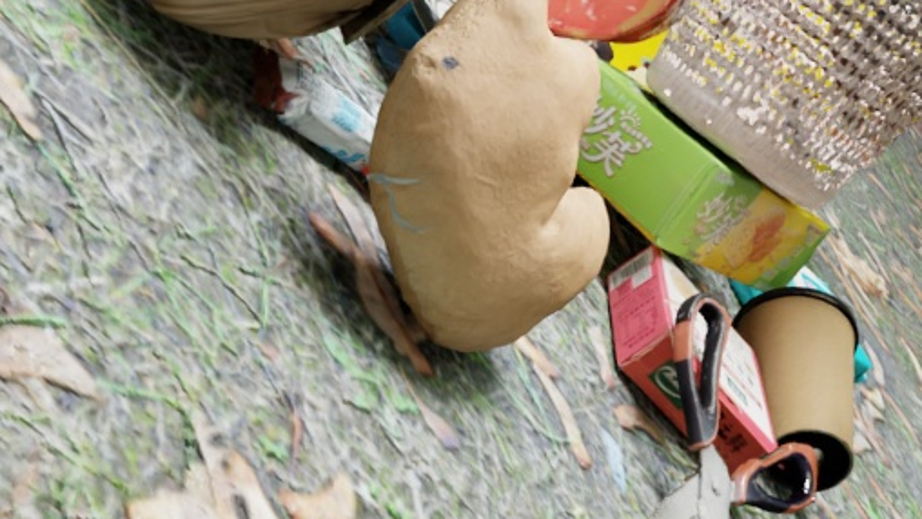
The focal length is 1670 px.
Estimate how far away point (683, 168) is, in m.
1.140
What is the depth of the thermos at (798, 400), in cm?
115.8
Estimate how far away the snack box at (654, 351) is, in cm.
104.6
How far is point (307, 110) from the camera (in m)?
0.835
